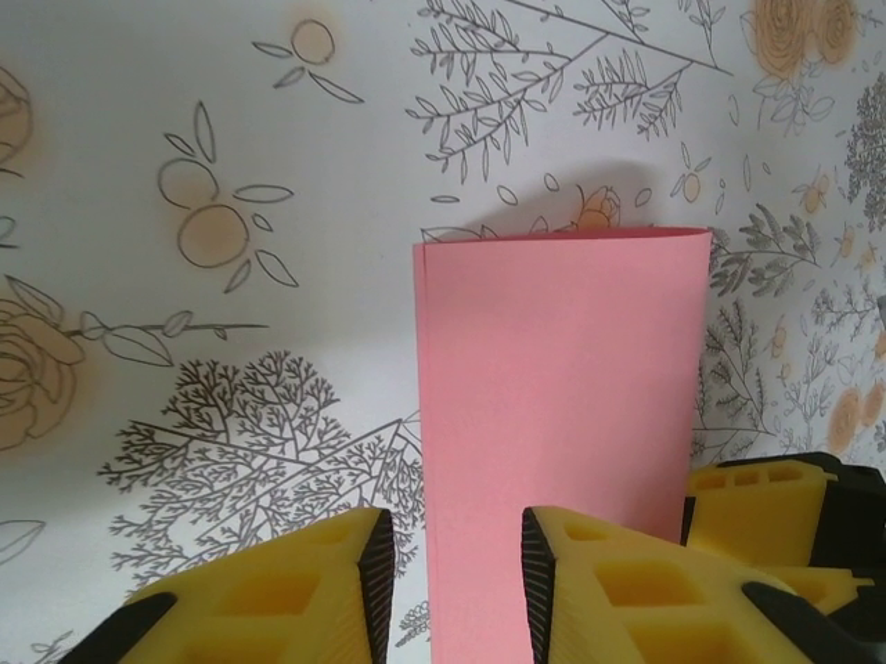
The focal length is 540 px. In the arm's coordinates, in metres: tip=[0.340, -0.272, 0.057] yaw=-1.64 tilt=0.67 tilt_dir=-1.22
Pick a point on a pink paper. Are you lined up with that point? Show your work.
Pink paper: at (561, 338)
Spot straight below the gripper: (355, 453)
Error right in the image ~ 0.052 m
Error up in the image ~ 0.023 m
Image right, in the arm's axes = (cos(yaw), sin(yaw)) = (cos(-1.64), sin(-1.64)) = (-0.069, -0.998)
Image up, in the arm's axes = (-sin(yaw), cos(yaw)) = (0.998, -0.069)
Move = error right * image right + error up * image up = 0.052 * (-0.069, -0.998) + 0.023 * (0.998, -0.069) = (0.019, -0.053) m
Goal = tip + move = (0.340, -0.272) + (0.019, -0.053) = (0.359, -0.325) m
Length of the move = sqrt(0.019**2 + (-0.053)**2) = 0.056 m
Lined up (within 0.02 m)? 0.056 >= 0.02, so no
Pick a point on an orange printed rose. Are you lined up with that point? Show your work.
Orange printed rose: at (38, 358)
Spot straight below the gripper: (355, 453)
Error right in the image ~ -0.056 m
Error up in the image ~ 0.031 m
Image right, in the arm's axes = (cos(yaw), sin(yaw)) = (cos(-1.64), sin(-1.64)) = (-0.069, -0.998)
Image up, in the arm's axes = (-sin(yaw), cos(yaw)) = (0.998, -0.069)
Move = error right * image right + error up * image up = -0.056 * (-0.069, -0.998) + 0.031 * (0.998, -0.069) = (0.035, 0.054) m
Goal = tip + move = (0.340, -0.272) + (0.035, 0.054) = (0.375, -0.218) m
Length of the move = sqrt(0.035**2 + 0.054**2) = 0.064 m
Lined up (within 0.02 m)? 0.064 >= 0.02, so no
